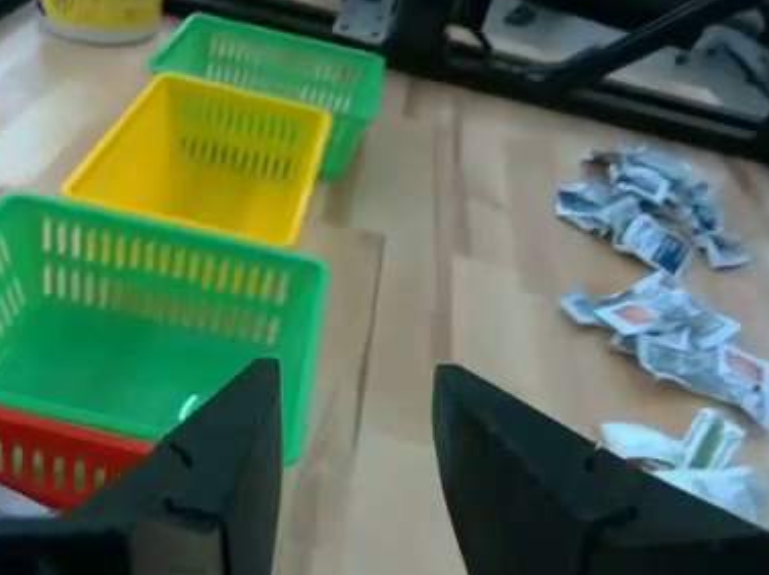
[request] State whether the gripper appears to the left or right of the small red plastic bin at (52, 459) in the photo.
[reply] right
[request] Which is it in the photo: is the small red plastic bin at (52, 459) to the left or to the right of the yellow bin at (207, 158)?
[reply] left
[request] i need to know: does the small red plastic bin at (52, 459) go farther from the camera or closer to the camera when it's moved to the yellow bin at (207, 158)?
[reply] farther
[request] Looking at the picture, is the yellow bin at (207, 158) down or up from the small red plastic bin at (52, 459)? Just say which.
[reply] up
